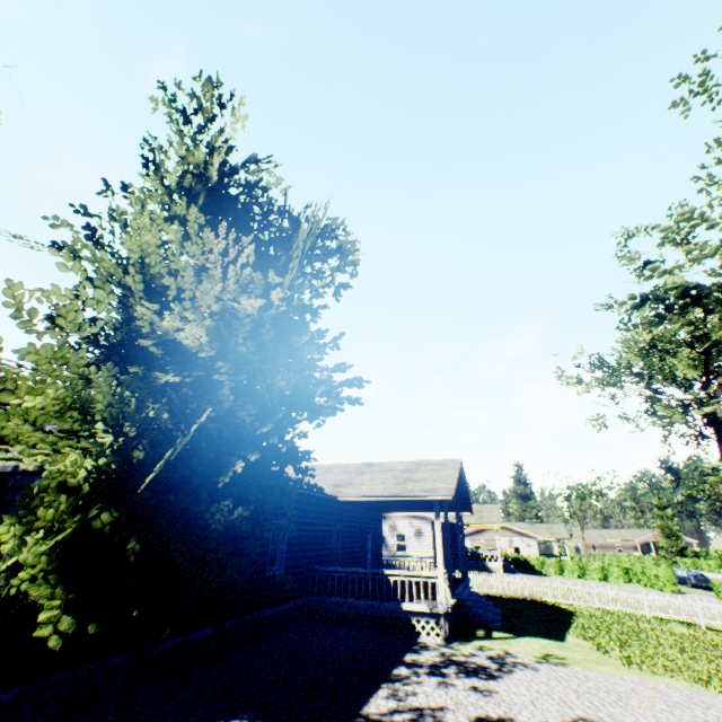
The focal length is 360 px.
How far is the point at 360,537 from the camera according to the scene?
1905cm

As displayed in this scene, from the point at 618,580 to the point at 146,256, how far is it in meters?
56.5

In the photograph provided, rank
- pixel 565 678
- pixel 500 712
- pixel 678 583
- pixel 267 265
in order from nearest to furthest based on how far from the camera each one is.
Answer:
pixel 267 265 < pixel 500 712 < pixel 565 678 < pixel 678 583

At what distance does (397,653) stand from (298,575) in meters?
4.41

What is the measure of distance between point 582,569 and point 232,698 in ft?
166

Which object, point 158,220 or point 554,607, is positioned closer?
point 158,220

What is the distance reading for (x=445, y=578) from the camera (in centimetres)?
1271

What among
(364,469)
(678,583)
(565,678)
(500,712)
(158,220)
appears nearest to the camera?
(158,220)

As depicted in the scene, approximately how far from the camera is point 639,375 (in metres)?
25.4

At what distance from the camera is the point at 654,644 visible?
14.2m

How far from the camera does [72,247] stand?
465cm

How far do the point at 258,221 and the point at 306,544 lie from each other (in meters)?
12.5

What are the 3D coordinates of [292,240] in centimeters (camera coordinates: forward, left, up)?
(405, 77, 135)

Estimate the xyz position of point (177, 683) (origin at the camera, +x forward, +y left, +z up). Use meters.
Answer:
(7.22, 3.67, -6.44)

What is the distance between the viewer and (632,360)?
2822cm

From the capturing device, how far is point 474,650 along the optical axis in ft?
35.7

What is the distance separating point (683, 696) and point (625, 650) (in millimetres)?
4210

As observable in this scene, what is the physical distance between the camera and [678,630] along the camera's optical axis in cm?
1838

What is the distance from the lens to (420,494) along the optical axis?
42.2 feet

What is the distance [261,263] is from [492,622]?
16.3 metres

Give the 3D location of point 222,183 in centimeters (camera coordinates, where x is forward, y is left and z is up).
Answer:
(481, 184, 237)

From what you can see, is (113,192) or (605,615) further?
(605,615)
